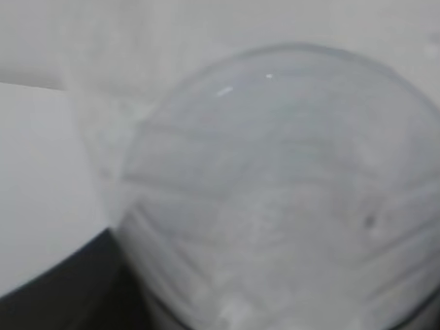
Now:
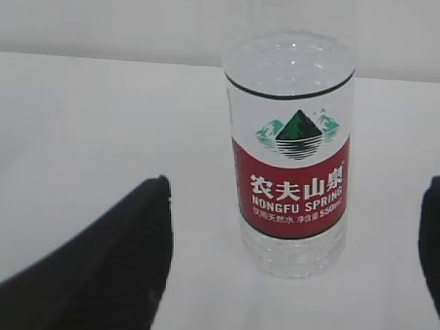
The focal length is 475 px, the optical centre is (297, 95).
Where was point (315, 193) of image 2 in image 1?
out of view
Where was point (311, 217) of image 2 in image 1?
out of view
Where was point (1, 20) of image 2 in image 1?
out of view
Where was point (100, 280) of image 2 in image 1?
on the gripper
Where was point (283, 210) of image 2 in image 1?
out of view
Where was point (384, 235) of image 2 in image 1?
out of view
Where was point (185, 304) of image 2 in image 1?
out of view
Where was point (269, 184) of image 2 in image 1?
out of view
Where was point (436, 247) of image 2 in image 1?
on the gripper
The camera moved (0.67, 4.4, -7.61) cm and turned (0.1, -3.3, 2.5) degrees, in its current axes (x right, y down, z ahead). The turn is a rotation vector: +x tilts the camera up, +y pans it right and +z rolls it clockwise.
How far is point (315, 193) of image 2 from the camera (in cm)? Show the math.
In image 1: out of view, so can't triangulate
Estimated depth ≈ 23.8 cm
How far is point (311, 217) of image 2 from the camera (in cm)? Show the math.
In image 1: out of view, so can't triangulate
Estimated depth ≈ 24.6 cm
